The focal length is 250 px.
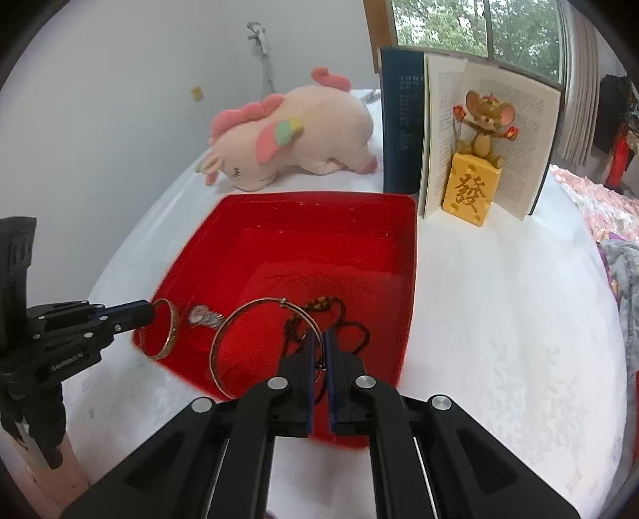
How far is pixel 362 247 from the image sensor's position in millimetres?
290

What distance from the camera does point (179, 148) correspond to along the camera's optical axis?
1.102m

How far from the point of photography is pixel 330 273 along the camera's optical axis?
0.276m

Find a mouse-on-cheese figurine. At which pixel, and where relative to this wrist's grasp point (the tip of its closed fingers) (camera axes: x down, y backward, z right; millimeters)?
(475,168), offset (-162, -103, 188)

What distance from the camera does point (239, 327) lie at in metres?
0.257

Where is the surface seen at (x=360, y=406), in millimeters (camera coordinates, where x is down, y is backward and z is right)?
(42, -69, 13)

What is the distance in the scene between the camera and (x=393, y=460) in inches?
1.65

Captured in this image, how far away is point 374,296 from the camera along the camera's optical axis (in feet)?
0.810

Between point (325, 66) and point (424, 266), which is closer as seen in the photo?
point (424, 266)

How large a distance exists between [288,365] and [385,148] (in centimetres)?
27.9

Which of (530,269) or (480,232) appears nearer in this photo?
(530,269)

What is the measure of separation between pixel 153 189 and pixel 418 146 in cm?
127.9

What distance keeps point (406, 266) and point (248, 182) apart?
30.7 cm

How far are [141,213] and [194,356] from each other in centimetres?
113.7

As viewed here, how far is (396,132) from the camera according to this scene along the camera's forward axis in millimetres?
252

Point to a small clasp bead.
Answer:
[283,303]

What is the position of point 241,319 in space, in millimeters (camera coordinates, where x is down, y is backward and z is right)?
(53, -263, -87)

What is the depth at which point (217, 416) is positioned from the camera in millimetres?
60

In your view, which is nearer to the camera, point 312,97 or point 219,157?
point 312,97
